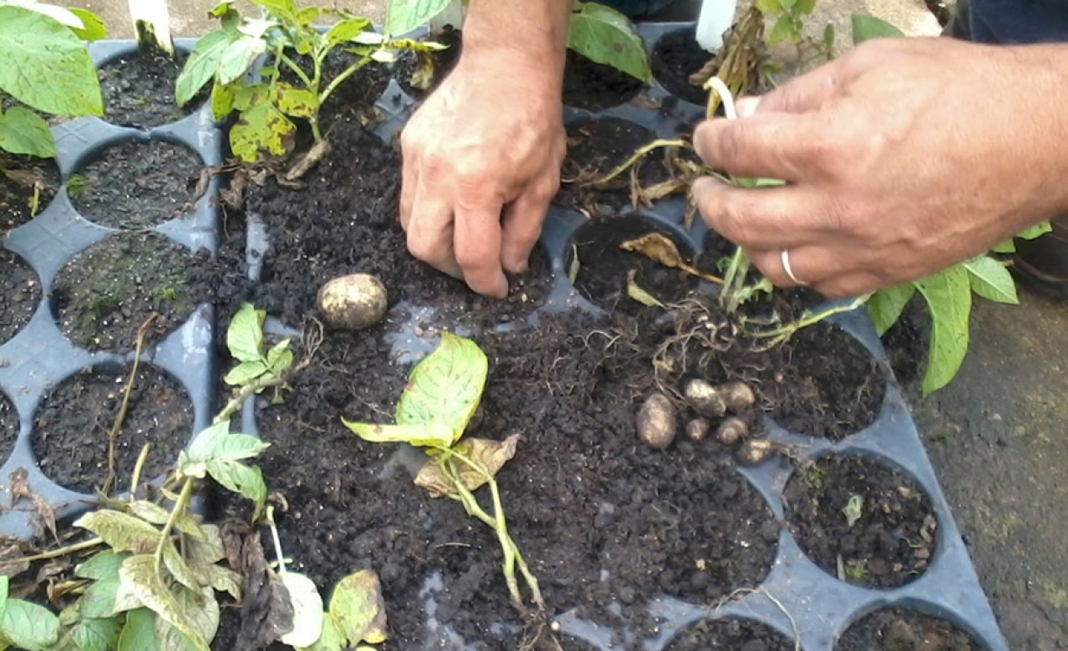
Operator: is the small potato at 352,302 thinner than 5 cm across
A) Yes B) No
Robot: A
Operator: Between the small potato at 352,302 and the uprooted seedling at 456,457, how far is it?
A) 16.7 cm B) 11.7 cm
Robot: B
